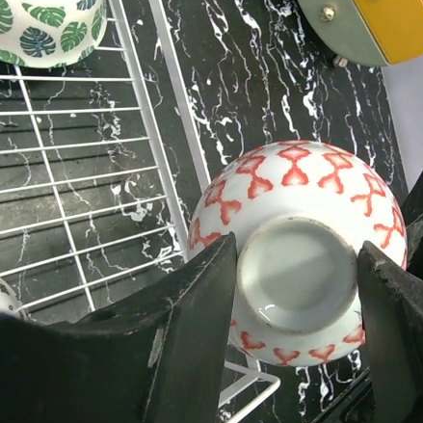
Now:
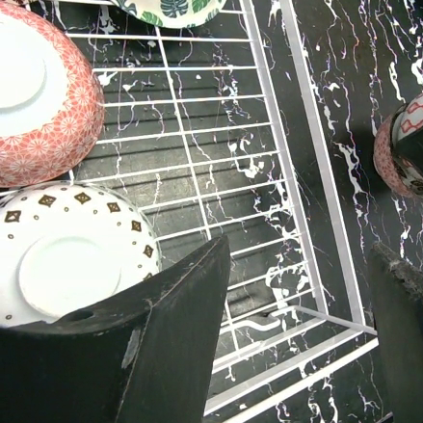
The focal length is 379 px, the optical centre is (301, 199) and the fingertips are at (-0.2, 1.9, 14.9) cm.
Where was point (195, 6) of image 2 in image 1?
[64, 45]
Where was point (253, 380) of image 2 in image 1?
out of view
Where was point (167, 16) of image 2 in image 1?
[29, 56]
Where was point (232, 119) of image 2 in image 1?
[115, 160]
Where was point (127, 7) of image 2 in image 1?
out of view
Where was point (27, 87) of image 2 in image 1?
out of view
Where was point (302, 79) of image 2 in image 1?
[186, 120]
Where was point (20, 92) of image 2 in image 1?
out of view
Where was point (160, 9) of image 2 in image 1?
[20, 48]
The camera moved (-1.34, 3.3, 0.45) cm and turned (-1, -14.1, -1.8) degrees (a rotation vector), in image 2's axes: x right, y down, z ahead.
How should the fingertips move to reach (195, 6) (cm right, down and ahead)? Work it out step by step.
Match in image 1: (64, 45)
Lens distortion: small
With the camera's turn undone = (64, 45) rotated by (1, 14.1, 1.8) degrees = (182, 49)
Parallax in y = 49 - 6 = 43 px
Pixels from centre = 49 - 199 = -150 px
Depth = (focal length * move down - pixels from centre * move ahead) / parallax = (379 * 3.3 - (-150) * 0.45) / 43 = (1250.7 - (-67.5)) / 43 = 1318.2 / 43 = 30.7 cm
Right of the camera: about -8.7 cm
Down from the camera: about -15.8 cm
Offset = (right, down, depth) - fingertips = (-8.7, -15.8, 30.7) - (-0.2, 1.9, 14.9) = (-8.5, -17.7, 15.8) cm
Between the fingers? no
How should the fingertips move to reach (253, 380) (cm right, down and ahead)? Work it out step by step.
Match in image 1: out of view, so can't triangulate
Depth: about 25.7 cm
Right of the camera = (x - centre x) * depth / focal length = (253 - 301) * 25.7 / 379 = -3.3 cm
Down from the camera = (y - centre y) * depth / focal length = (380 - 199) * 25.7 / 379 = 12.3 cm
Offset = (right, down, depth) - fingertips = (-3.3, 12.3, 25.7) - (-0.2, 1.9, 14.9) = (-3.1, 10.4, 10.8) cm
Between the fingers? no
